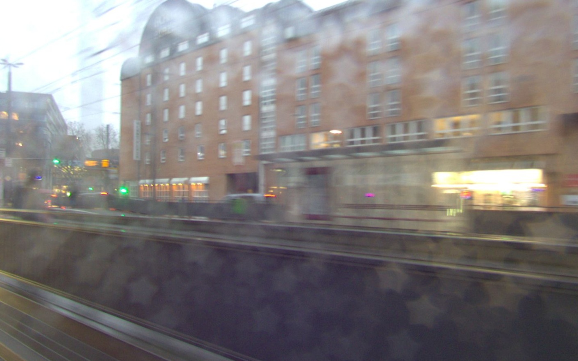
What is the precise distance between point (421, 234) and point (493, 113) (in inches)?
851

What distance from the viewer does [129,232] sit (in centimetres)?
1666

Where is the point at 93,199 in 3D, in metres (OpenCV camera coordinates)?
(-15.02, 1.40, 30.09)

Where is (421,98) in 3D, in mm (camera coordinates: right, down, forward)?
(10597, -6444, 34241)

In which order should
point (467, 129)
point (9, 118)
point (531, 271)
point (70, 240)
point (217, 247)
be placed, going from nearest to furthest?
point (531, 271)
point (217, 247)
point (70, 240)
point (467, 129)
point (9, 118)

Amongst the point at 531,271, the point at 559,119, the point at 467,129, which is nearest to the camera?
the point at 531,271

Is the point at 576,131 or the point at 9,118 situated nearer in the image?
the point at 576,131

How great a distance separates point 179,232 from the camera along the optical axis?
16.5 metres

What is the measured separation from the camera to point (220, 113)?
48398 mm

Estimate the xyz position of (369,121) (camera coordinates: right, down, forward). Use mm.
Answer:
(6974, -5009, 36889)

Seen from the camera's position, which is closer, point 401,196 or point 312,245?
point 312,245

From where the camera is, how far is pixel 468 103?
34.2 m

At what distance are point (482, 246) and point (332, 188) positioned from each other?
6.71 m

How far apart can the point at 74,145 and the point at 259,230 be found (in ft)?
70.4

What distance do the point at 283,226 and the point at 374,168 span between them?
4166mm

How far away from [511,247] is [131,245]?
33.2 ft

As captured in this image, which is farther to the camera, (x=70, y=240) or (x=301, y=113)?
(x=301, y=113)

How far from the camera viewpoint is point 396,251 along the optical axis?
1125 cm

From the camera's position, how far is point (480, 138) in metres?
31.6

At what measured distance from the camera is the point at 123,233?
1614cm

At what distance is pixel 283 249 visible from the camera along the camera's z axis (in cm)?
1180

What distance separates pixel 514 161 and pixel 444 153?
65.3 ft

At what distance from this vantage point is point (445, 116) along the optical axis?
109ft
